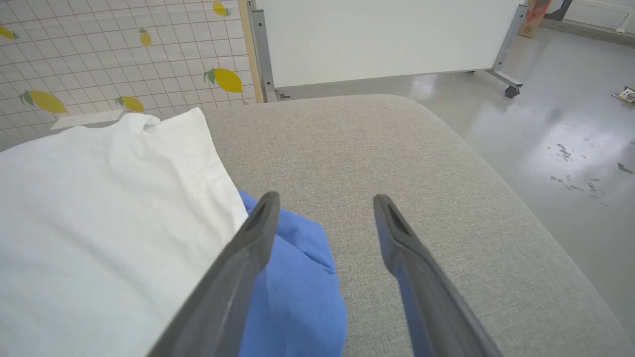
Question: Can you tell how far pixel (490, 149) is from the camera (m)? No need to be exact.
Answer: Depth: 0.95 m.

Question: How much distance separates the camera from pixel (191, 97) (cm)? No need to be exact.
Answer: Approximately 86 cm.

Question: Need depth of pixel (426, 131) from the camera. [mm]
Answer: The camera is 367 mm from pixel (426, 131).

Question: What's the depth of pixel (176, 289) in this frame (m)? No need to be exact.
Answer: It's roughly 0.18 m from the lens.

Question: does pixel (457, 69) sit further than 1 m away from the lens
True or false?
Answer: true

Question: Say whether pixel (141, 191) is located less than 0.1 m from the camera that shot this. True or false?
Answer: false

